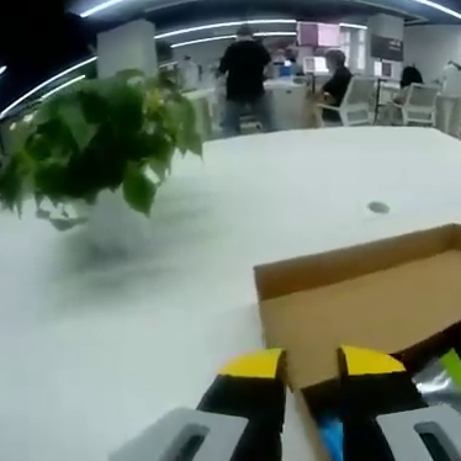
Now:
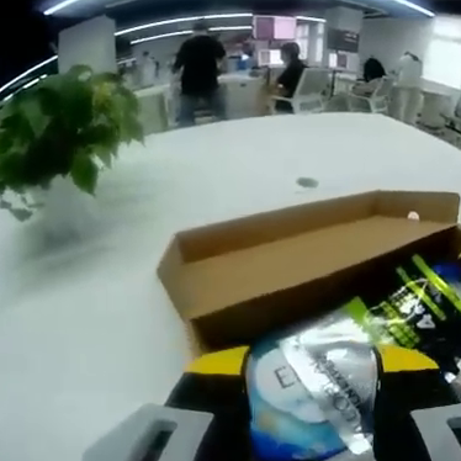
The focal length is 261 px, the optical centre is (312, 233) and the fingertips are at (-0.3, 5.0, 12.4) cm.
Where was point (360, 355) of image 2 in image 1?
[454, 406]
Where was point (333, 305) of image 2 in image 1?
[430, 356]
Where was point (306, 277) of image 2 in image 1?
[419, 338]
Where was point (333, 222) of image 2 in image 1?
[412, 257]
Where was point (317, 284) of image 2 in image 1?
[427, 343]
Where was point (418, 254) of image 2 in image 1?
out of view
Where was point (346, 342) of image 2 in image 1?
[440, 393]
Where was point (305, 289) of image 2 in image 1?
[418, 345]
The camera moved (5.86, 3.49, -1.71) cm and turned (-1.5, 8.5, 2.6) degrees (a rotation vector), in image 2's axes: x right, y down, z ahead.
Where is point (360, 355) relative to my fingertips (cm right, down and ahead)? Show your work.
Match in image 1: (454, 406)
Lens distortion: too large to triangulate
Estimated depth: about 19.8 cm
Right of the camera: about 4.0 cm
Down from the camera: about 10.2 cm
Offset = (right, down, depth) - fingertips = (4.0, 10.2, 19.8) - (-0.3, 5.0, 12.4) = (4.3, 5.2, 7.4) cm
Is that point where the fingertips would close? no
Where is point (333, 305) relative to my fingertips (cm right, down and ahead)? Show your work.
Match in image 1: (430, 356)
Lens distortion: too large to triangulate
Estimated depth: about 22.4 cm
Right of the camera = (x - centre x) * depth / focal length = (333 - 312) * 22.4 / 261 = 1.8 cm
Down from the camera = (y - centre y) * depth / focal length = (305 - 233) * 22.4 / 261 = 6.2 cm
Offset = (right, down, depth) - fingertips = (1.8, 6.2, 22.4) - (-0.3, 5.0, 12.4) = (2.1, 1.2, 10.0) cm
Is that point where the fingertips would close? no
